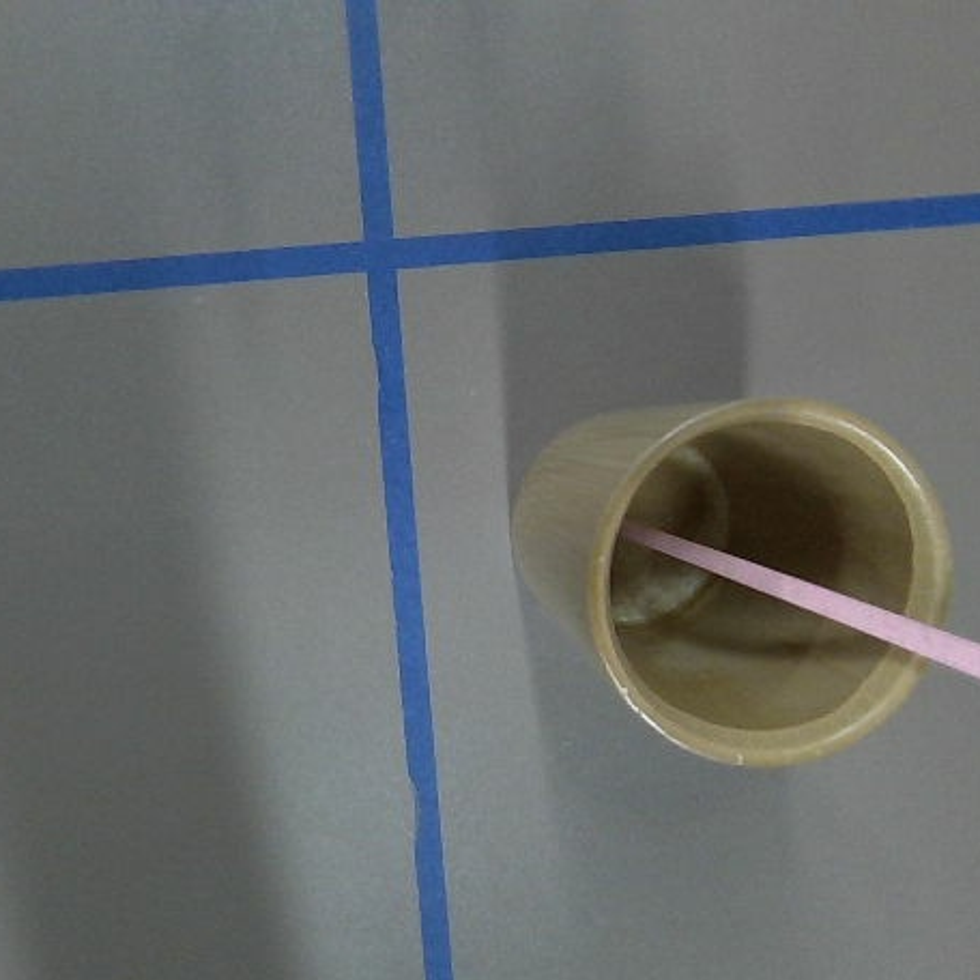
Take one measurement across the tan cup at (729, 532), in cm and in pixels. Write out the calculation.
Actual size ≈ 7.8 cm
Edge pixels: (720, 404), (747, 764)
Size in the image = √((747 − 720)² + (764 − 404)²) = 361 px
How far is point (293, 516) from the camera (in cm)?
33.7
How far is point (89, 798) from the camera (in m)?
0.345
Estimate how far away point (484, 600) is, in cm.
34.3
